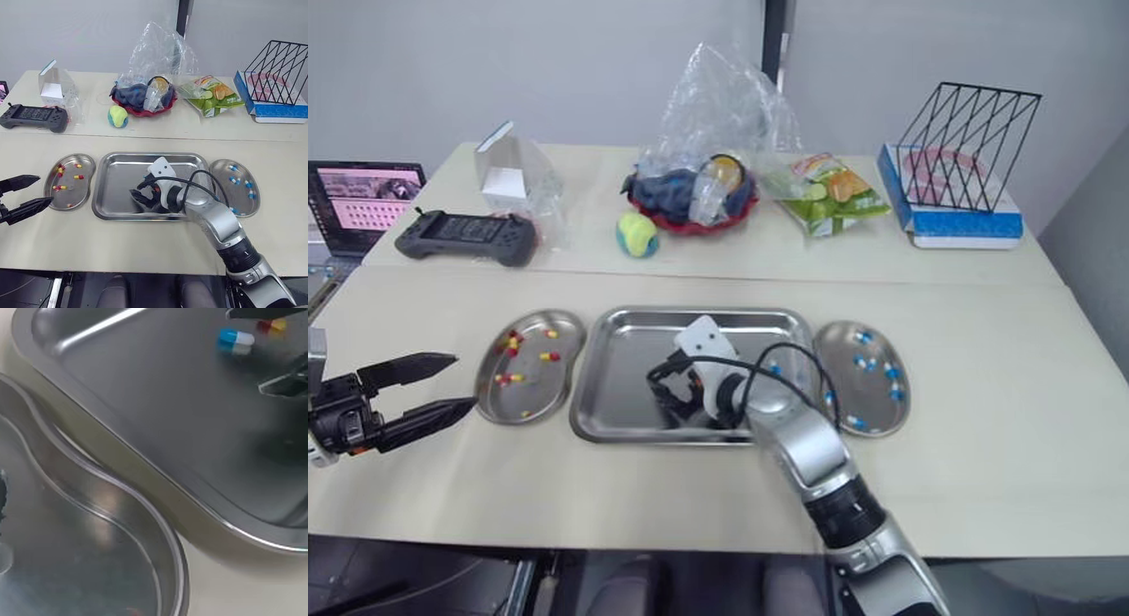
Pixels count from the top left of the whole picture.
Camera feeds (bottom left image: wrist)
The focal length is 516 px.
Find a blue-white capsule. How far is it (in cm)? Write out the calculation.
Position in the image: (235, 342)
Endpoints: (218, 339), (252, 345)
Span in the image = sqrt((252 - 218)^2 + (345 - 339)^2) = 35 px
True span: about 2.2 cm
Distance = focal length * true span / span in the image = 516 * 2.2 / 35 = 32.4 cm
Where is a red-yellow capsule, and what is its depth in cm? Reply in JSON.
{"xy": [274, 326], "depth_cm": 34.4}
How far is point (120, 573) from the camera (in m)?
0.203
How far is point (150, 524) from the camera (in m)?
0.205
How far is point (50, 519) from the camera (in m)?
0.217
